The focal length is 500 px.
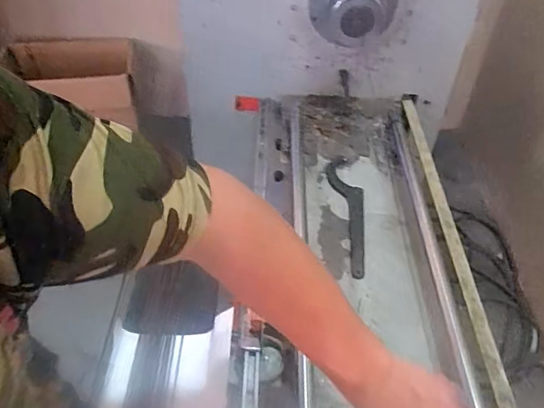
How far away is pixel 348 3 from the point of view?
108.8 centimetres

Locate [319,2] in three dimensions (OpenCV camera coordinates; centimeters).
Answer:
(10.7, -45.6, 112.8)

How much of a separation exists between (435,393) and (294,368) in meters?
0.409

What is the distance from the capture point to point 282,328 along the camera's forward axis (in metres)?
0.441

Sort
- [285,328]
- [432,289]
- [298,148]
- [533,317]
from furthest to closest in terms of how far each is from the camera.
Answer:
[533,317]
[298,148]
[432,289]
[285,328]

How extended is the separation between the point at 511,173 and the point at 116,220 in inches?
69.59

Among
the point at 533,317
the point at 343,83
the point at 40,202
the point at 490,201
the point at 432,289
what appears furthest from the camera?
the point at 490,201

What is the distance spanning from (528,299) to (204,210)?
160.5 centimetres

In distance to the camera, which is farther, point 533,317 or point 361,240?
point 533,317

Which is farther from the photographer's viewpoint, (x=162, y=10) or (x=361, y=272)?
(x=162, y=10)

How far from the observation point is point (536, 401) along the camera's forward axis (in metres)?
1.507

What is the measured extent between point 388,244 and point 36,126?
0.756 metres

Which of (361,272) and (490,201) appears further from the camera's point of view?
(490,201)

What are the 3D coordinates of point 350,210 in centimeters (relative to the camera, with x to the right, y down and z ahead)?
(15.9, 1.2, 101.0)

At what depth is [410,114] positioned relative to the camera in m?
1.299

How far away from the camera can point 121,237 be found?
1.101 ft

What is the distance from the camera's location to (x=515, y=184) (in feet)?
5.885

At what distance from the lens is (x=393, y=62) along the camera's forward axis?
4.024ft

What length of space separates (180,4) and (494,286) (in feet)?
4.544

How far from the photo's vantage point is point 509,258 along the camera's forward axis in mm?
1771

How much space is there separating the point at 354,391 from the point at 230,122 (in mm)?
1000

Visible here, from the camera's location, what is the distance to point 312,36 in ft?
3.918

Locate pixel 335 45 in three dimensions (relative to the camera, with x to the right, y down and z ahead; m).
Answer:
(0.151, -0.376, 1.189)
